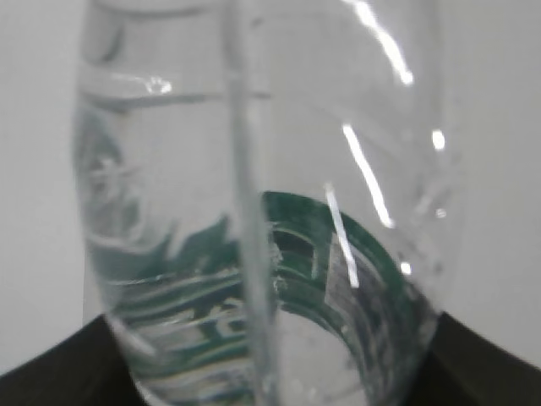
Q1. I want to know how far pixel (494, 226) is from the camera. I need it in cm.
A1. 34.2 centimeters

Q2. I want to know how far pixel (519, 290) is from the camera. I need it in cm.
A2. 33.4 centimeters

Q3. I want to know how far pixel (481, 222) is from the camera. I need it in cm.
A3. 34.5 centimeters

